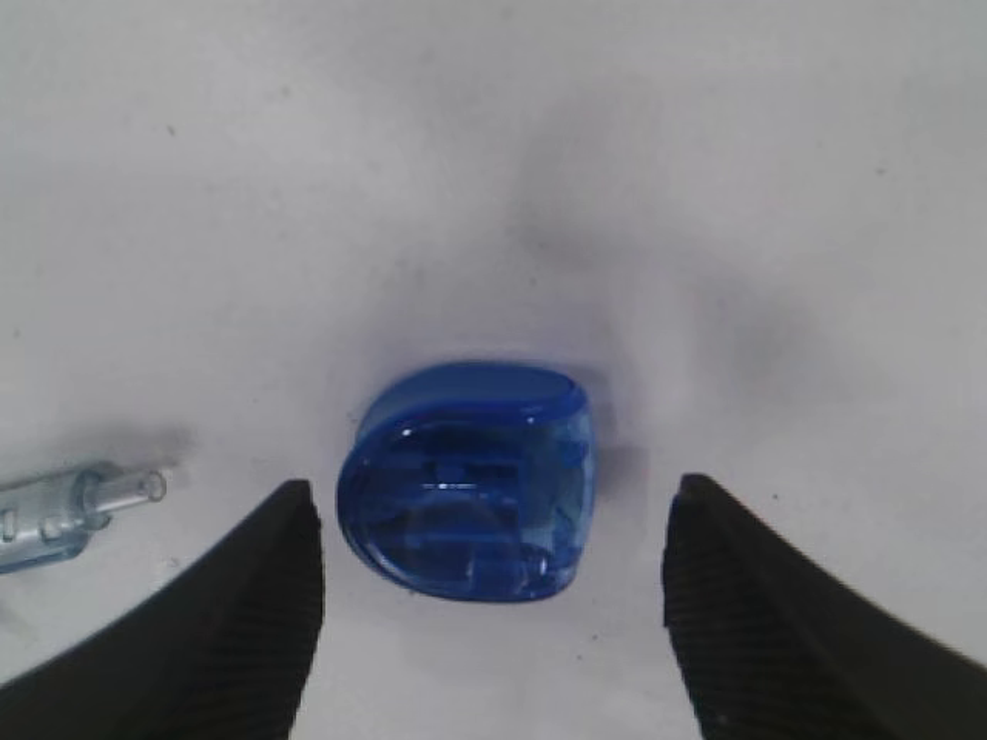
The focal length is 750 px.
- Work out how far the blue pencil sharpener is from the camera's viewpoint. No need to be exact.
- 117 mm
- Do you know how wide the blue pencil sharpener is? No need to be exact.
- 41 mm
